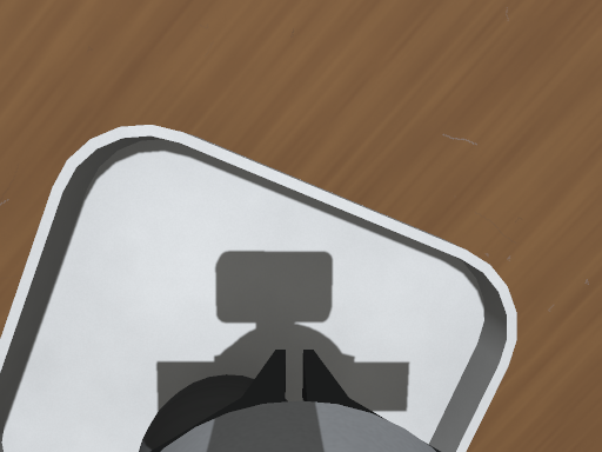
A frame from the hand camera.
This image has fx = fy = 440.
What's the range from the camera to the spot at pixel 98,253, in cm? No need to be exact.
Roughly 19 cm.
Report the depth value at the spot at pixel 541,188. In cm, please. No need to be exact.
I'd estimate 20 cm.
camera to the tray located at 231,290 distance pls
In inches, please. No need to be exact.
Approximately 8 in.
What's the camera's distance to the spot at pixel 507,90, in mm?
Its depth is about 194 mm.
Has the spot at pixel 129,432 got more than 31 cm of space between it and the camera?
no
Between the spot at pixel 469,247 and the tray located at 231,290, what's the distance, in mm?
Just about 110 mm.
